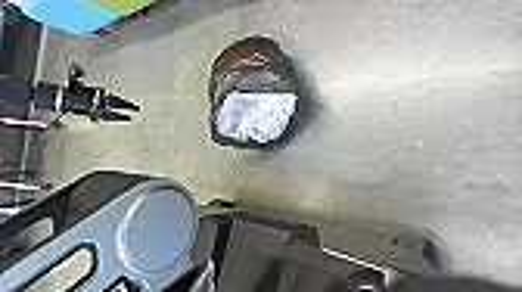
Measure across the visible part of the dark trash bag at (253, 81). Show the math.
Real size ≈ 32.7 cm
Edge pixels: (253, 38), (253, 147)
Size in pixels = 147 − 38 = 109 px
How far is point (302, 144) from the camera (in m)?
0.855
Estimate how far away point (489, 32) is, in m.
0.620
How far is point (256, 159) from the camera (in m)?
0.958
